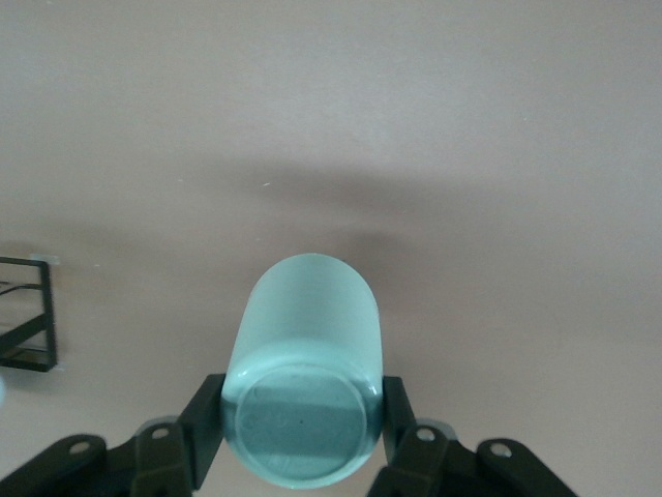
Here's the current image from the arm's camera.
The camera sees point (297, 247) at a depth of 418 mm.
The real-world distance between point (20, 263) and point (325, 162) is approximately 346 mm.
As far as I can tell, point (400, 420) is 122 mm from the camera.
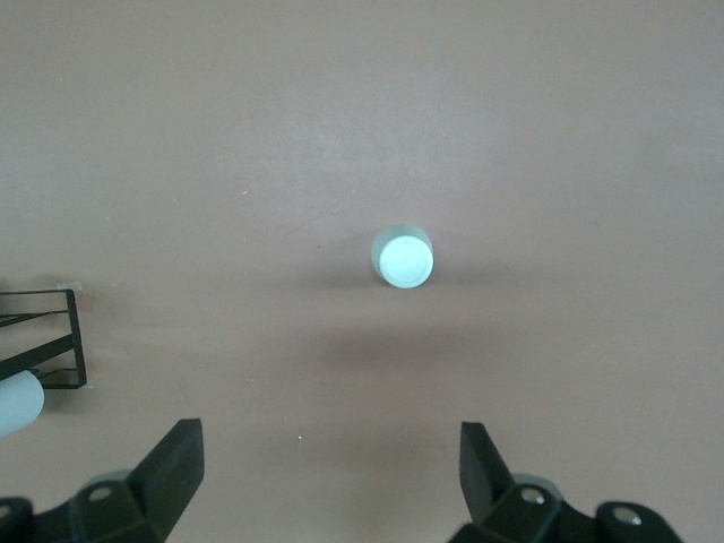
The camera sees point (79, 182) at a depth of 537 mm.
The real-world distance between point (80, 126) and point (665, 91) is approximately 697 mm.
As far as I can tell, point (497, 144) is 520 mm from the camera.
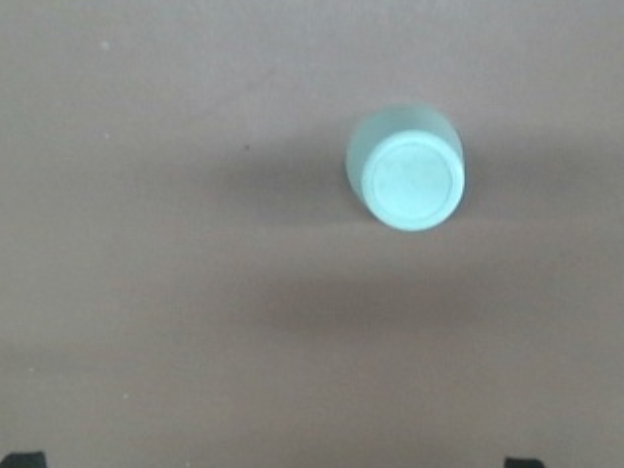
The camera sees point (617, 174) at a depth of 496 mm.
The real-world distance between point (403, 178) and point (216, 329) is approximately 187 mm.
As far as I can tell, point (266, 196) is 511 mm from the camera.
